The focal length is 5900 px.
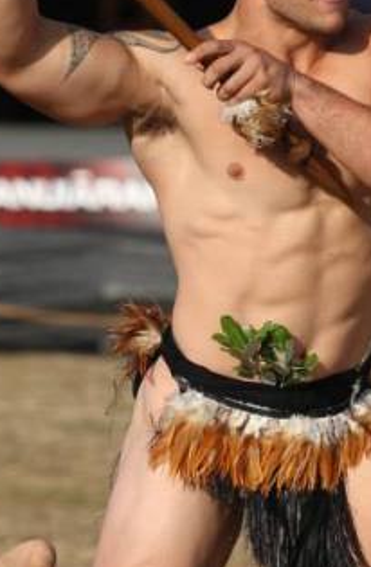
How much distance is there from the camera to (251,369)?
37.7ft

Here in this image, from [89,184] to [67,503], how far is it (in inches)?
363

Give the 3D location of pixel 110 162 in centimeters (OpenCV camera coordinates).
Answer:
(-43, -70, 3416)

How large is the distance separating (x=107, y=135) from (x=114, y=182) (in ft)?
49.5

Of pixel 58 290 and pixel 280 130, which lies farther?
pixel 58 290

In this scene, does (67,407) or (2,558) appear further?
(67,407)

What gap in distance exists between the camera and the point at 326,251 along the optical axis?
1150 cm

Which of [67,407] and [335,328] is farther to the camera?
[67,407]

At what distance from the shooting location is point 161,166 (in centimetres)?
1174

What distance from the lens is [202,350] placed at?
11.7m

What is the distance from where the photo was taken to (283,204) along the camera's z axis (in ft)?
37.6

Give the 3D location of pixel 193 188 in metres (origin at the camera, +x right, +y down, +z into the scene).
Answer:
(0.02, -0.19, 11.63)

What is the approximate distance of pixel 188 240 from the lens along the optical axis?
38.4 feet

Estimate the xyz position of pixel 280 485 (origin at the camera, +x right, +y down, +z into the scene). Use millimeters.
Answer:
(182, 389, 11391)

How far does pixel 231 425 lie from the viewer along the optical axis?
37.7 ft

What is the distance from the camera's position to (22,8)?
1124cm

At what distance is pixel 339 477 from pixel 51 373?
22.6 meters

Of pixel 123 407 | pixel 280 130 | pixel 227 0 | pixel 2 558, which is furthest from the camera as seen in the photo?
pixel 227 0

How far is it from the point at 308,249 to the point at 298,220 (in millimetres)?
60

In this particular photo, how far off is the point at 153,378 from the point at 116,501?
1.30ft

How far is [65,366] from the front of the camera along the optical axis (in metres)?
34.5

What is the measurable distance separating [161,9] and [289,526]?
1072mm

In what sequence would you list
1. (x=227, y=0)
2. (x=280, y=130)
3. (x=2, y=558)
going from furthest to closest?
(x=227, y=0) → (x=2, y=558) → (x=280, y=130)
